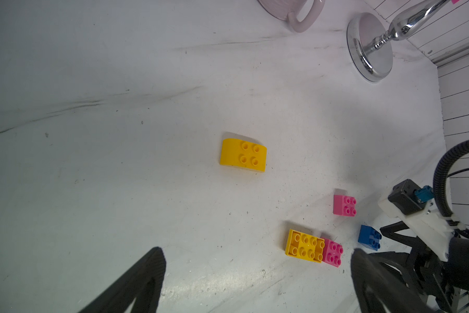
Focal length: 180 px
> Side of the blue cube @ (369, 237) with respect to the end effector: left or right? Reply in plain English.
With the gripper as reference, the blue cube @ (369, 237) sits to the right.
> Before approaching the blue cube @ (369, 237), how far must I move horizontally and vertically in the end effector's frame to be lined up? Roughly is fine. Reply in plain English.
To center the blue cube @ (369, 237) on the tool axis, the gripper moves 20 centimetres to the right and 18 centimetres down.
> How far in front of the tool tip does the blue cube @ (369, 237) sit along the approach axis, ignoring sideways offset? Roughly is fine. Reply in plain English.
The forward offset of the blue cube @ (369, 237) from the gripper's fingertips along the gripper's pointing direction is 16 centimetres.
